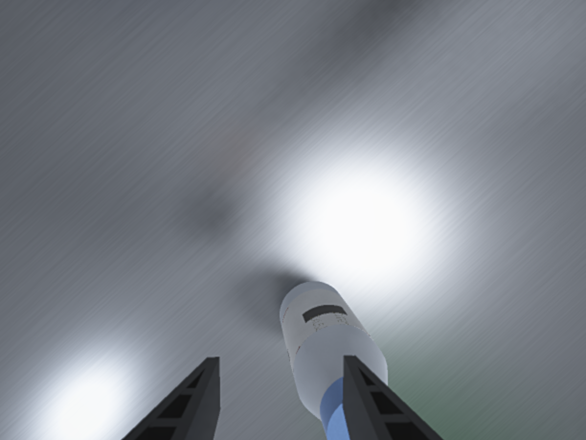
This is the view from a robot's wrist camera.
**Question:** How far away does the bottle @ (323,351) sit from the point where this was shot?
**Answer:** Approximately 6.4 inches.

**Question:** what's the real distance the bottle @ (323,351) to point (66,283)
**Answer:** That's roughly 6.1 inches.

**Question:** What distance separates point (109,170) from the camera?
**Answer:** Depth: 8.4 inches.

